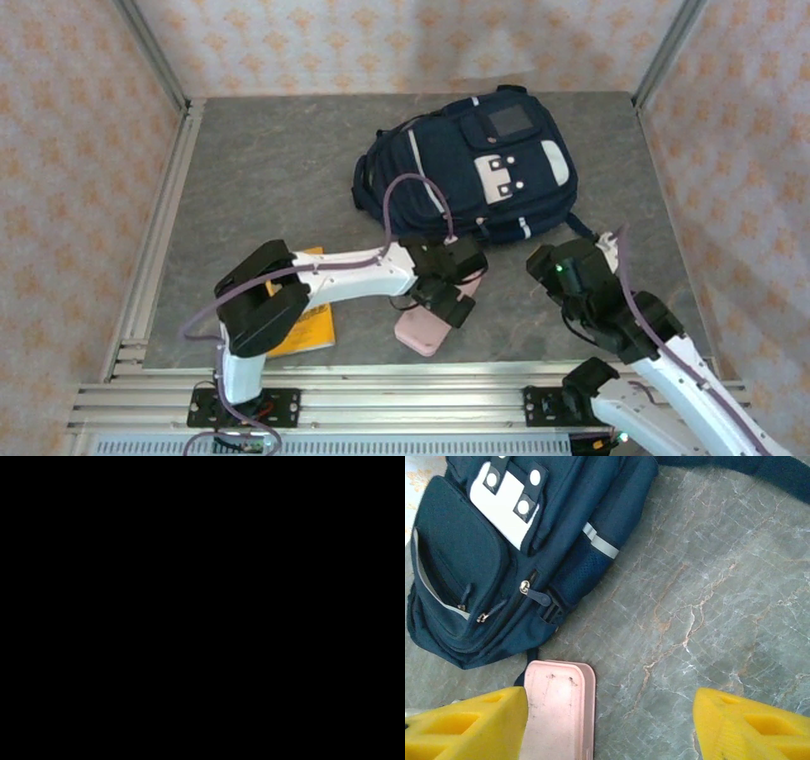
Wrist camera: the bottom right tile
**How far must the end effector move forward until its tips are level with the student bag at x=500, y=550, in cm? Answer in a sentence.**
The approach-axis offset between the TCP and the student bag at x=500, y=550 is 19.9 centimetres.

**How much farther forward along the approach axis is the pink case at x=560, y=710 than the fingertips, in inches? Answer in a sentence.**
Counting only the direction the gripper points, the pink case at x=560, y=710 is ahead of the jaw tips by 4.8 inches.

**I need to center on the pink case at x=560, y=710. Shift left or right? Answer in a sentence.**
Measured against the claw, the pink case at x=560, y=710 lies left.

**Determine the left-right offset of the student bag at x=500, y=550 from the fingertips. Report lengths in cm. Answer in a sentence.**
Compared with the fingertips, the student bag at x=500, y=550 sits off to the side by 11.9 centimetres left.

